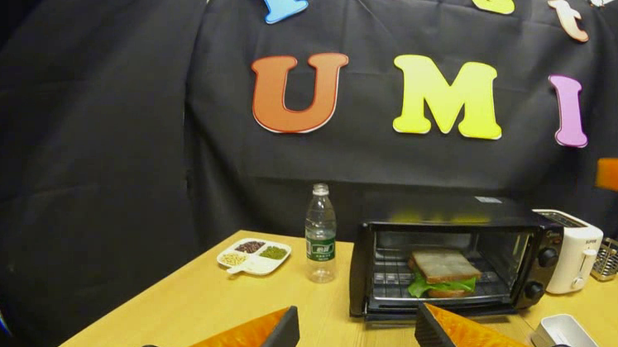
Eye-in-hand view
What depth does the camera see the sandwich seen at (444, 273) at, in centimeters? Digits only. 33.8
Looking at this photo, is point (470, 162) or the white toaster seen at (572, 250) farther from where the picture was taken? point (470, 162)
For the log: distance between the white toaster seen at (572, 250) and the sandwich seen at (444, 273), in centimeters? Digits only. 25.9
